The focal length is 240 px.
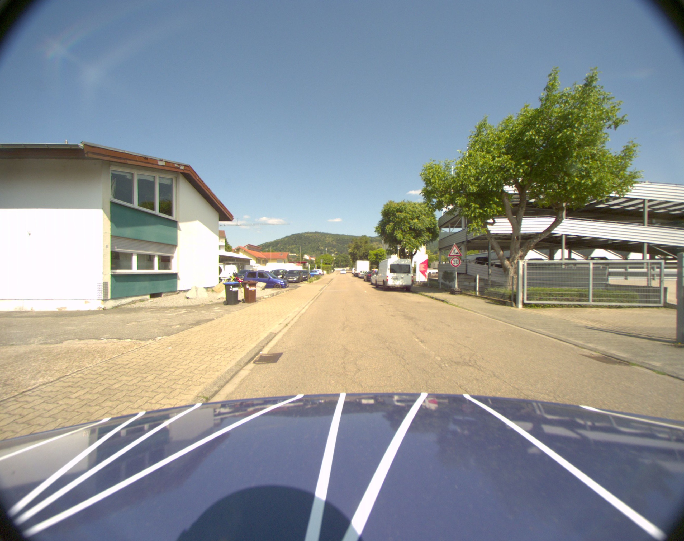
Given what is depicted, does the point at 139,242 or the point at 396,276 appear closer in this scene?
the point at 139,242

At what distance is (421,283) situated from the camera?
21711 mm

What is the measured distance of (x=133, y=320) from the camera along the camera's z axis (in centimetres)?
772

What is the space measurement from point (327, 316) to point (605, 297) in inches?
419

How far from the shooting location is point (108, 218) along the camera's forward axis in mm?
8851

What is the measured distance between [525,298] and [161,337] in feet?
39.2

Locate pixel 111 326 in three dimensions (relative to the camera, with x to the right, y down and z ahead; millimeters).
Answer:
(-6570, 1516, 6803)

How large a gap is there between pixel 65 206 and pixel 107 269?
8.24 ft

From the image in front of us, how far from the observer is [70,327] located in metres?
6.81

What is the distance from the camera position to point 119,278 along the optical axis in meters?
9.27

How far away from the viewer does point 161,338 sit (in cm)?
539

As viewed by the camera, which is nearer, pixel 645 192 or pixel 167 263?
pixel 167 263

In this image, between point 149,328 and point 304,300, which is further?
point 304,300

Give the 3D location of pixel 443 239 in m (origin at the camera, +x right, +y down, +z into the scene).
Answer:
(13.02, -4.37, 31.10)

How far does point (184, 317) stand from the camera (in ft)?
26.0

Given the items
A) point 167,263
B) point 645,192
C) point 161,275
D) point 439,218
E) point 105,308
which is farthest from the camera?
point 439,218

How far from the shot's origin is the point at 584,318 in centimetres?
805

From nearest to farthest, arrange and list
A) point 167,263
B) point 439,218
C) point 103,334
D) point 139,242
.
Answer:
point 103,334 → point 139,242 → point 167,263 → point 439,218

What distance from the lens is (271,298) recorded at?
12.4 m

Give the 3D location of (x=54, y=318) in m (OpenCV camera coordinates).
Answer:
(-9.67, 1.51, 8.03)

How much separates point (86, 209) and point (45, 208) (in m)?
1.47

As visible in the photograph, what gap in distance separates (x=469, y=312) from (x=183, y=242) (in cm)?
1442

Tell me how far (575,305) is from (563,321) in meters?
2.59
